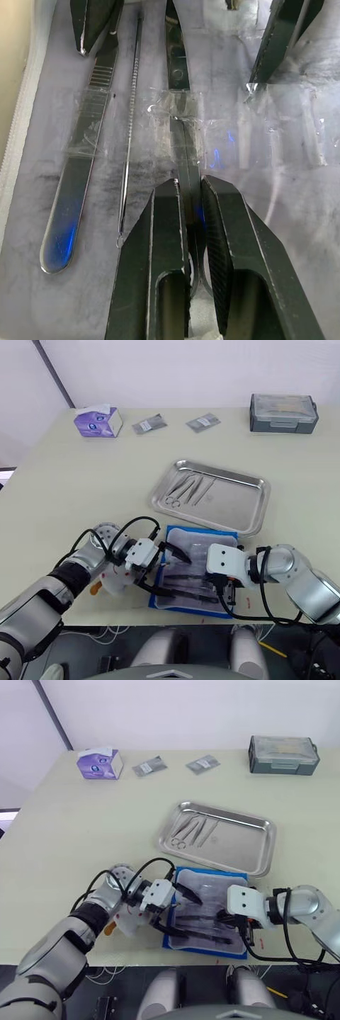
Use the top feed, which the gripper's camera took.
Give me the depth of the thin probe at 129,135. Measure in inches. 4.2 in.
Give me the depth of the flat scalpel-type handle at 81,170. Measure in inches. 3.9 in.
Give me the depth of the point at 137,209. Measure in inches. 3.9 in.
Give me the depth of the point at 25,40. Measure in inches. 4.7 in.
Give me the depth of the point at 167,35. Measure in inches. 4.7 in.
